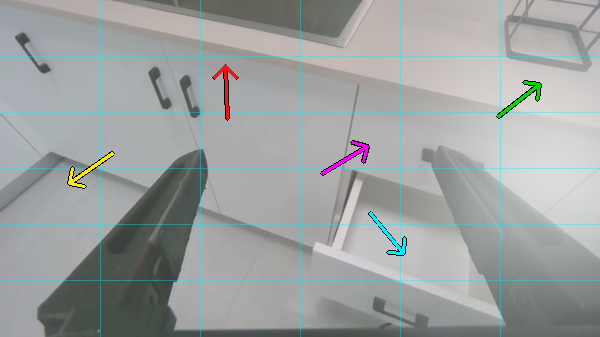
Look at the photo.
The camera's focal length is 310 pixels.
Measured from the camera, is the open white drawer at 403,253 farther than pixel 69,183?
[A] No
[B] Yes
A
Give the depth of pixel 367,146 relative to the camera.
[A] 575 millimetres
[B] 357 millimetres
A
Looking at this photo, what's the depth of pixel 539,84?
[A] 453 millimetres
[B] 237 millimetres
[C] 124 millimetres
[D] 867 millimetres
A
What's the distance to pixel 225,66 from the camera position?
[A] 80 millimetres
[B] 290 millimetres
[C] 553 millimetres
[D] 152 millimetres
C
